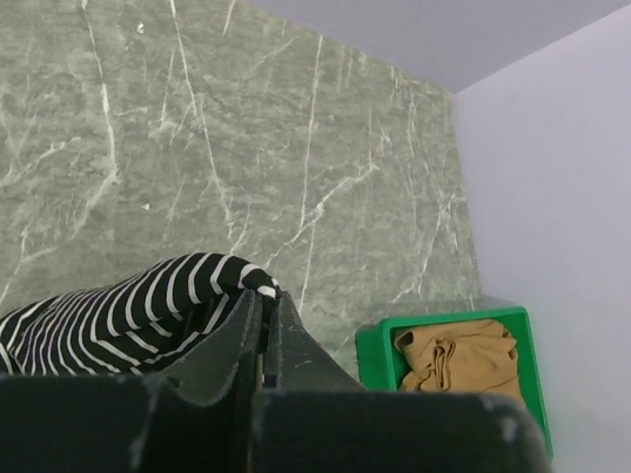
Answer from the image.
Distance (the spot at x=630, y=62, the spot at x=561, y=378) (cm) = 49.4
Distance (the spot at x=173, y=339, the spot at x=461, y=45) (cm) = 74.1
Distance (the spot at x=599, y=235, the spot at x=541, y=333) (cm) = 18.3
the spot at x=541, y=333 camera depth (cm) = 77.7
